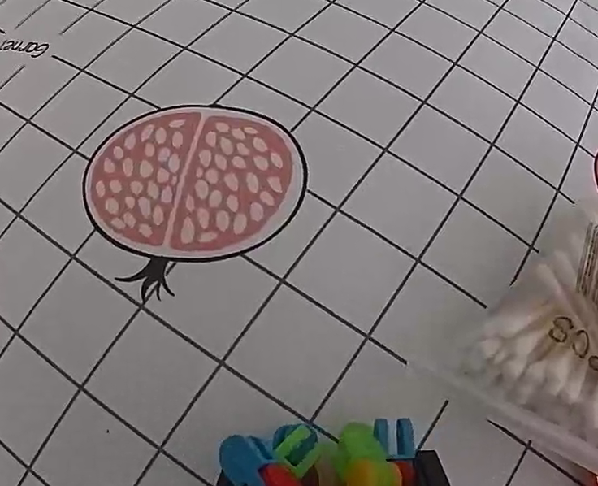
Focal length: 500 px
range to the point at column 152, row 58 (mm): 179
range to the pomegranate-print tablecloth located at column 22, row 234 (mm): 146
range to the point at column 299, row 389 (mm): 130
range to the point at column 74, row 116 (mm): 166
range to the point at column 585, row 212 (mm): 130
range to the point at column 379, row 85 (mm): 177
